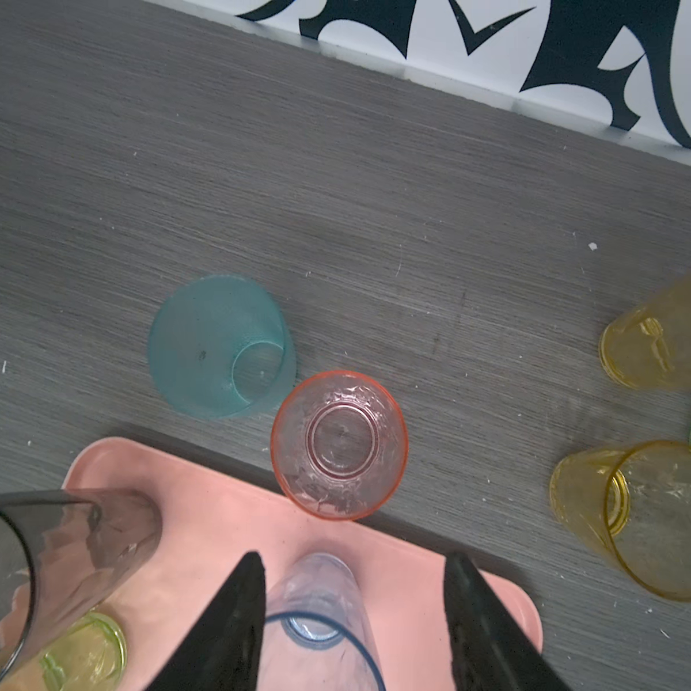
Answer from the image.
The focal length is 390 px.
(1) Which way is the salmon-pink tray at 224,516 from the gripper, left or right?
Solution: Left.
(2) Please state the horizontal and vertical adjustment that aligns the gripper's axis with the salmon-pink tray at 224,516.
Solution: Left: 10.4 cm; down: 16.3 cm.
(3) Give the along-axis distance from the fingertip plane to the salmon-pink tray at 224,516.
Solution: 15.7 cm.
